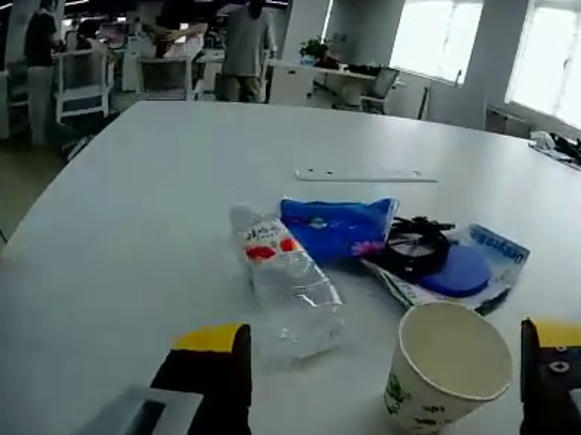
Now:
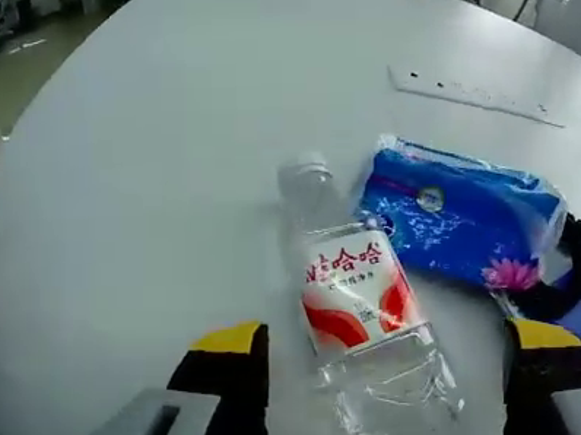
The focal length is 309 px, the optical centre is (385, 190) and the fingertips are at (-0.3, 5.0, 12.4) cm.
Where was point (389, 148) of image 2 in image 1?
[288, 199]
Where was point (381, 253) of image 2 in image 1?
[293, 245]
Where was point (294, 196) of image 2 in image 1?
[236, 219]
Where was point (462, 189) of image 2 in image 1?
[334, 212]
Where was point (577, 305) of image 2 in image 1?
[443, 269]
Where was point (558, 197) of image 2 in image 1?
[392, 200]
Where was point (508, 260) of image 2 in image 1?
[368, 241]
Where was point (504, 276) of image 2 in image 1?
[364, 248]
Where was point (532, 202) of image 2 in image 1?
[377, 207]
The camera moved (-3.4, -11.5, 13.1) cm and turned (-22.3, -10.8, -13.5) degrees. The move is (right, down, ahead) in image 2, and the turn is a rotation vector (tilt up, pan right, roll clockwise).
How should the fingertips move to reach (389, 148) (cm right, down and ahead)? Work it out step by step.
Match in image 1: (288, 199)
Lens distortion: small
Corrected for the turn = (288, 199) rotated by (22.3, 10.8, 13.5) degrees = (359, 59)
Parallax in y = 59 - 148 = -89 px
Pixels from centre = 59 - 190 = -131 px
Depth = (focal length * move down - pixels from centre * move ahead) / parallax = (309 * (-11.5) - (-131) * 13.1) / (-89) = (-3553.5 - (-1716.1)) / (-89) = -1837.4 / (-89) = 20.6 cm
Right of the camera = (x - centre x) * depth / focal length = (389 - 385) * 20.6 / 309 = 0.3 cm
Down from the camera = (y - centre y) * depth / focal length = (148 - 190) * 20.6 / 309 = -2.8 cm
From the fingertips = (right, down, depth) - fingertips = (0.3, -2.8, 20.6) - (-0.3, 5.0, 12.4) = (0.6, -7.8, 8.2) cm
Between the fingers? no
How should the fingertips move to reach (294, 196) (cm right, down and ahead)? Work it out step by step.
Match in image 1: (236, 219)
Lens distortion: significant, but it mostly cancels in the depth
Corrected for the turn = (236, 219) rotated by (22.3, 10.8, 13.5) degrees = (308, 70)
Parallax in y = 70 - 196 = -126 px
Pixels from centre = 70 - 190 = -120 px
Depth = (focal length * move down - pixels from centre * move ahead) / parallax = (309 * (-11.5) - (-120) * 13.1) / (-126) = (-3553.5 - (-1572)) / (-126) = -1981.5 / (-126) = 15.7 cm
Right of the camera ≈ -4.8 cm
Down from the camera ≈ 0.3 cm
From the fingertips = (right, down, depth) - fingertips = (-4.8, 0.3, 15.7) - (-0.3, 5.0, 12.4) = (-4.5, -4.7, 3.3) cm
Between the fingers? no
